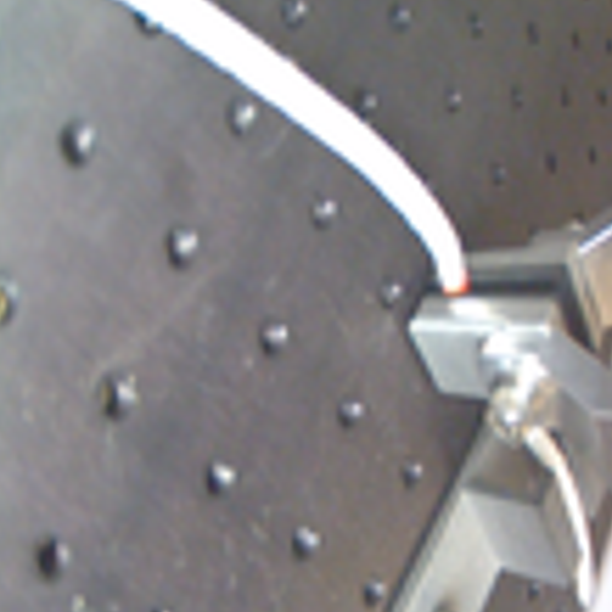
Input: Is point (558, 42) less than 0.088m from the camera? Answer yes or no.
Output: No
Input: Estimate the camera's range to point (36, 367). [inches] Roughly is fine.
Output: Approx. 4in
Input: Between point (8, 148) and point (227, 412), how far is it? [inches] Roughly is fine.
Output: Approx. 2in
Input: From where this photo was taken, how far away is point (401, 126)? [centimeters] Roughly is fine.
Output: Approx. 15cm
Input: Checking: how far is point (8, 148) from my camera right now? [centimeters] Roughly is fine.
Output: Approx. 9cm
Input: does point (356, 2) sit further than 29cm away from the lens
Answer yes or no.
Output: No
